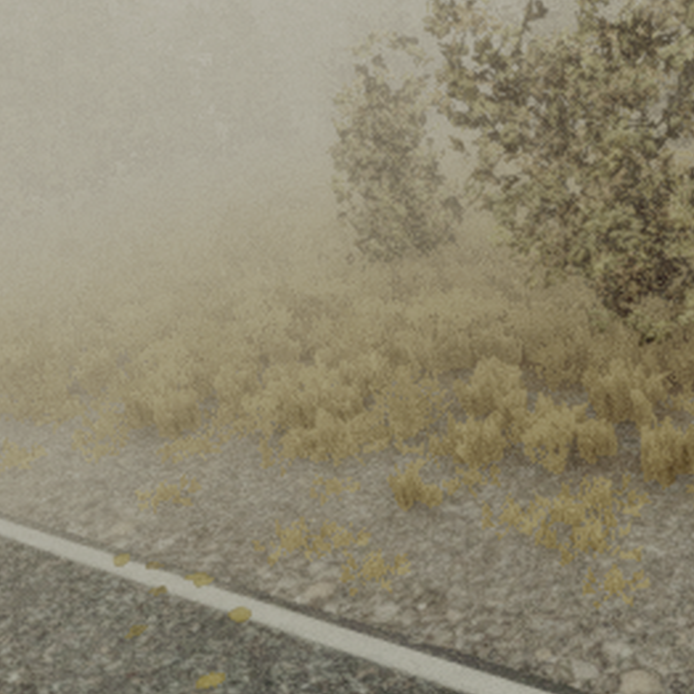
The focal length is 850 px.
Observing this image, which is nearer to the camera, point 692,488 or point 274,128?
point 692,488

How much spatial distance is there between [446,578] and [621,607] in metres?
1.05

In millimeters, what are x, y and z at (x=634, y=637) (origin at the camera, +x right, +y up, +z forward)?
(1493, -1485, 4389)

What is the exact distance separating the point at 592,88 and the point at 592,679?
13.2ft

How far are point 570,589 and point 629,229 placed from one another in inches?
134

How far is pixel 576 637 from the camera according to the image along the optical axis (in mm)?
4469

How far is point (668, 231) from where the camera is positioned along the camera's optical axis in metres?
6.81

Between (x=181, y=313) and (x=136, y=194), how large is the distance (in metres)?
11.9

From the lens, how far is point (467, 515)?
578 cm

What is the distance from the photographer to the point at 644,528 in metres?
5.22

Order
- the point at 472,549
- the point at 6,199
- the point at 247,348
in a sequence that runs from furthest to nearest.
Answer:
1. the point at 6,199
2. the point at 247,348
3. the point at 472,549

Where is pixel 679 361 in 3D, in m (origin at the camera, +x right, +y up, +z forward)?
(2.83, -0.11, 7.09)

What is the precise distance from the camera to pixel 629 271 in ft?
22.3

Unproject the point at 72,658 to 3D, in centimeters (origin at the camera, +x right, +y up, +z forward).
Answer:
(-152, -173, 491)

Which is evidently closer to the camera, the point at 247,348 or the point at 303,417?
the point at 303,417

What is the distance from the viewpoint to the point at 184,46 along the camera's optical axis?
2549 centimetres

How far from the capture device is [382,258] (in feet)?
37.8

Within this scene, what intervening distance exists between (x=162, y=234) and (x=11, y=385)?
8497 mm

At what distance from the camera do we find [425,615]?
4.87 meters

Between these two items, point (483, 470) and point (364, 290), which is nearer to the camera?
point (483, 470)

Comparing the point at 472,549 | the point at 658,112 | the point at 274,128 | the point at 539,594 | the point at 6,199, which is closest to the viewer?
the point at 539,594

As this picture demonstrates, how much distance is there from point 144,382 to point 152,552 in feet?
8.33

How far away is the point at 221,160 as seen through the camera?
2997 cm
